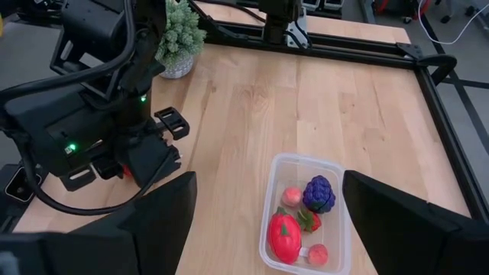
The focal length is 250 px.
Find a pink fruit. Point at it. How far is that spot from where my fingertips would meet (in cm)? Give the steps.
Where the fingertips would meet: pixel (269, 181), depth ≈ 10.9 cm
Pink fruit: pixel (318, 251), depth ≈ 35.3 cm
Forward = object depth - fingertip depth = 35.3 - 10.9 = 24.4 cm
Right of the fingertips ≈ 9.3 cm
Down from the fingertips ≈ 14.2 cm
Distance = √(forward² + right² + down²) = √(24.4² + 9.3² + 14.2²) = 29.7 cm
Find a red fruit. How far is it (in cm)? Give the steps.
Pixel: (284, 228)
Opposite edges: (267, 235), (300, 235)
Apparent span = 300 - 267 = 33 px
Physical span ≈ 4.5 cm
Distance from the camera = focal length · physical span / apparent span = 250 · 4.5 / 33 = 34.1 cm
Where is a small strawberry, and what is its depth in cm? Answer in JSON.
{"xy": [308, 218], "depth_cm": 36.7}
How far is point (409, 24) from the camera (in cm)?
230.5
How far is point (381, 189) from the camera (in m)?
0.084
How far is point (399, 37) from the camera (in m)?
0.699
